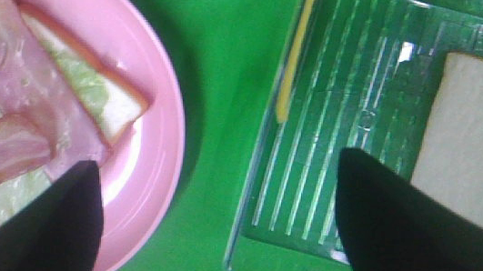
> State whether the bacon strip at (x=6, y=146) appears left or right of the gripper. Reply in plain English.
With the gripper as reference, the bacon strip at (x=6, y=146) sits to the left.
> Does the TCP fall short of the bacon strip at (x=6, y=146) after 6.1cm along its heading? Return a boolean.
True
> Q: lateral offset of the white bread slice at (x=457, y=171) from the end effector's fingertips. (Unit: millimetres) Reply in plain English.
For the fingers to line up with the white bread slice at (x=457, y=171), the hand should shift 149mm right.
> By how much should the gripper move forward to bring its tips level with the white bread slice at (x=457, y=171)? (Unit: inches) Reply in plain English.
The gripper's remaining advance to be level with the white bread slice at (x=457, y=171) is 5.0in.
